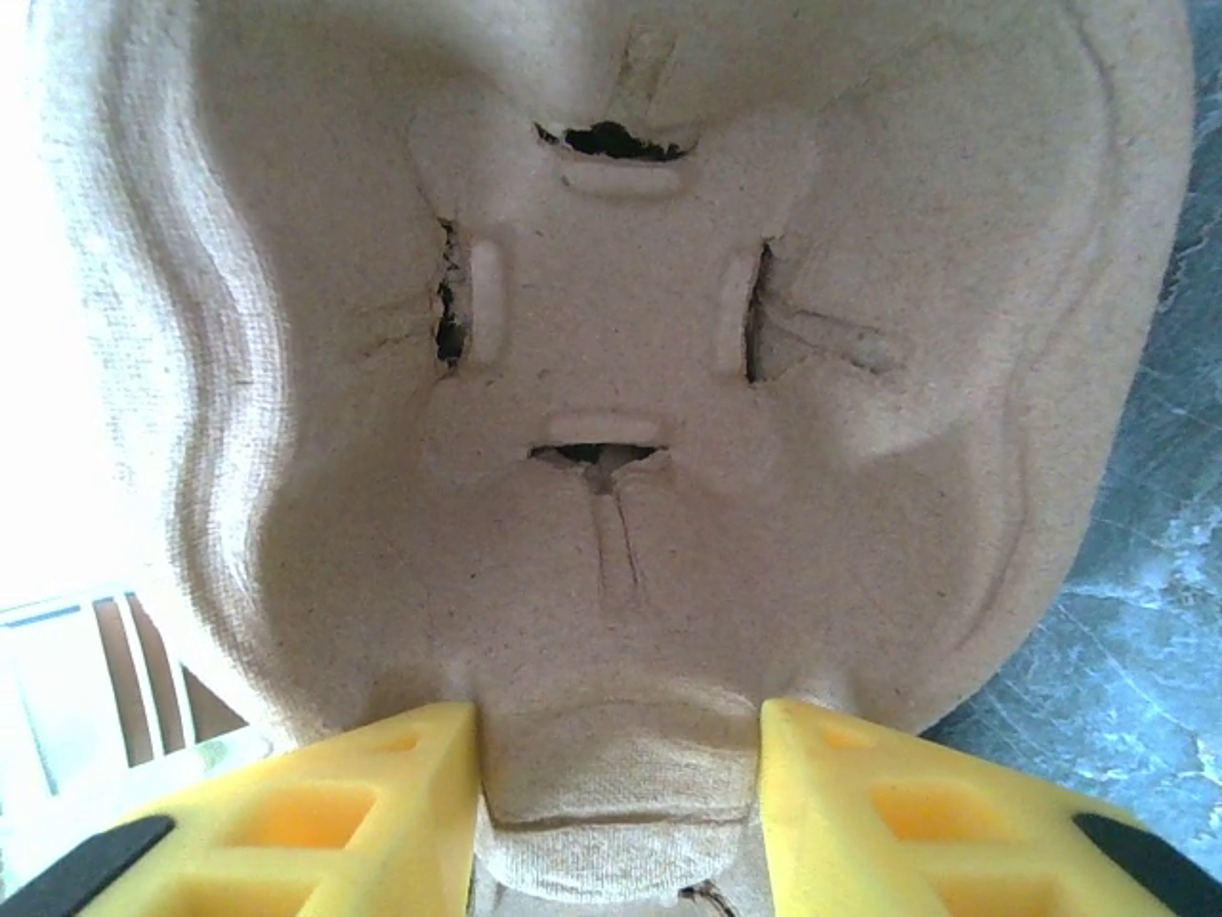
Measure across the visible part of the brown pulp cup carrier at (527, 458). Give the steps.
Physical size ≈ 10.1 cm
Edge pixels: (113, 458), (1106, 458)
Size in pixels = 1106 − 113 = 993 px
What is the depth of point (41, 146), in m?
0.058
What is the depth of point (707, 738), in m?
0.085
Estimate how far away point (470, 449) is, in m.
0.096
